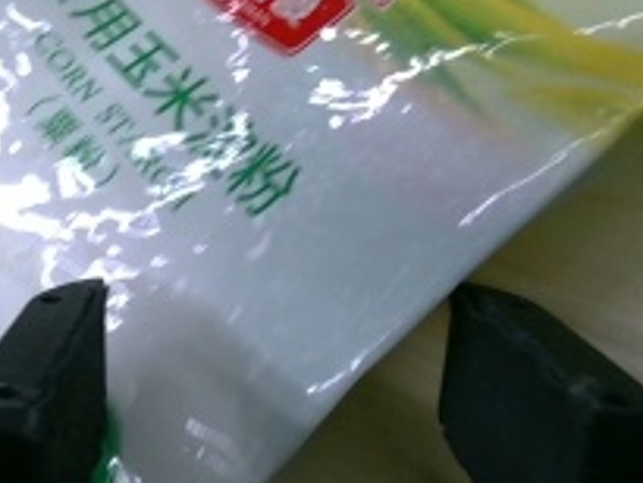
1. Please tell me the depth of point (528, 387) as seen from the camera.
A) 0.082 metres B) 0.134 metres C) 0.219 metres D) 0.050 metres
A)
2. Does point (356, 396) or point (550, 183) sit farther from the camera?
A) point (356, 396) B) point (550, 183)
A)
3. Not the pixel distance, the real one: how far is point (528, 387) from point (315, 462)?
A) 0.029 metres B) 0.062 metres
B)
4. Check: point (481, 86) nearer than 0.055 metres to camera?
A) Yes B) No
B)
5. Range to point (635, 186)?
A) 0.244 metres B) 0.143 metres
B)
